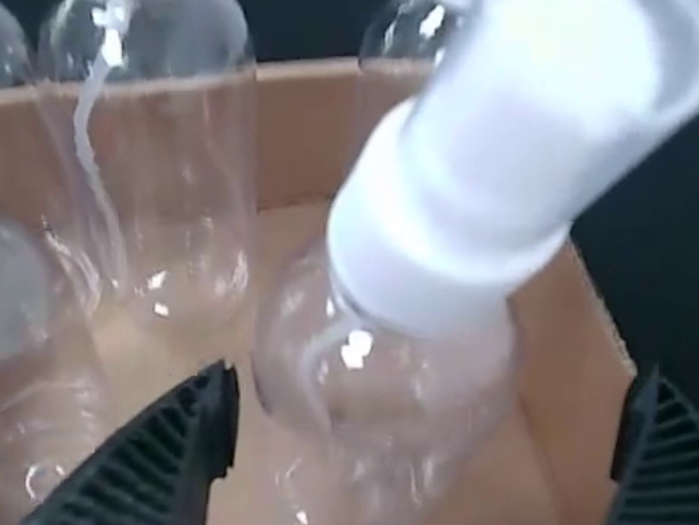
Judging by eye, the spot at (109,354) is 192 mm from the camera.
When the spot at (135,350) and the spot at (260,20) are compared by distance to the camera, the closer is the spot at (135,350).
The depth at the spot at (694,382) is 216 mm.
Looking through the camera, the spot at (646,256) is about 240 mm away.
Along the camera's viewing axis, the spot at (502,442) is 191 mm out.
The spot at (509,496) sits 183 mm from the camera.
Measured point to point, the spot at (694,382) and the spot at (509,496) are 72 mm apart.
The spot at (260,20) and the spot at (502,442) are 179 mm apart.
